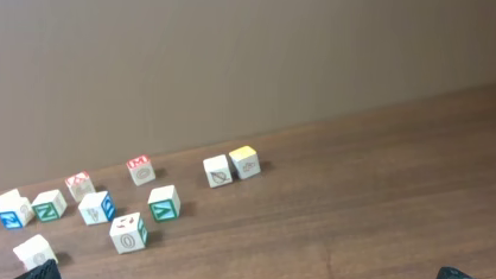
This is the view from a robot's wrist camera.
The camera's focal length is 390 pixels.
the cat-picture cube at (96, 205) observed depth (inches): 19
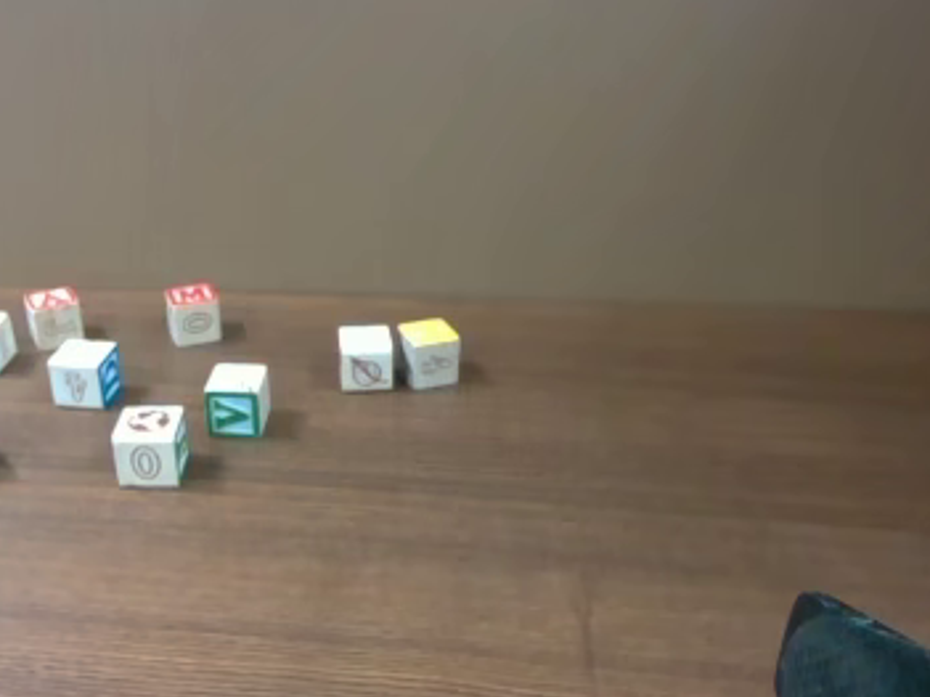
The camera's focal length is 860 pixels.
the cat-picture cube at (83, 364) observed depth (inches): 19
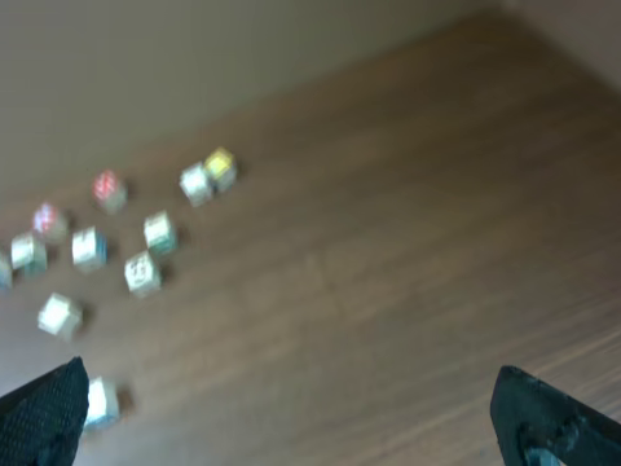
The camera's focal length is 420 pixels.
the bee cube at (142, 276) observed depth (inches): 20
